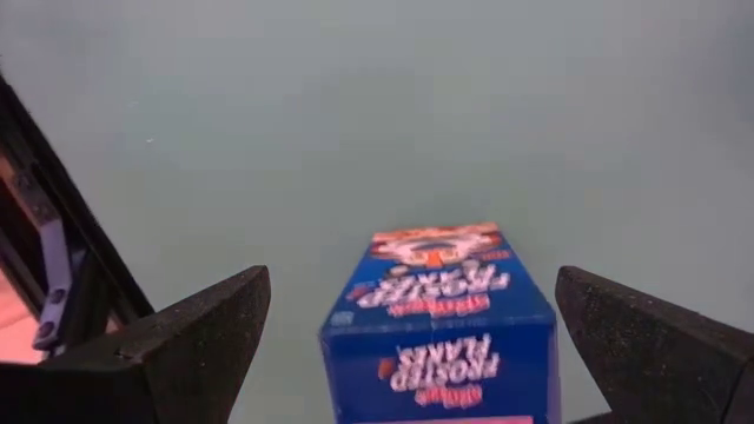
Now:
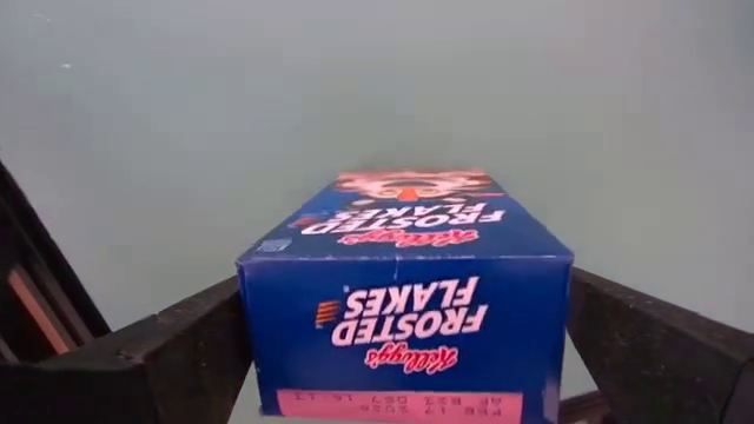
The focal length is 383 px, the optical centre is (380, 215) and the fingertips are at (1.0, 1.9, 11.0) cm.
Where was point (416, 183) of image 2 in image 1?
[439, 244]
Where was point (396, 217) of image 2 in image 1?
[427, 286]
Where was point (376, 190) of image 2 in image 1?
[407, 255]
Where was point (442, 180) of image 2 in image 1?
[460, 239]
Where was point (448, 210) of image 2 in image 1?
[466, 275]
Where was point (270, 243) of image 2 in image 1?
[339, 316]
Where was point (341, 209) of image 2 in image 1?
[382, 277]
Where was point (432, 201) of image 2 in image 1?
[454, 267]
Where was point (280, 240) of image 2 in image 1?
[345, 313]
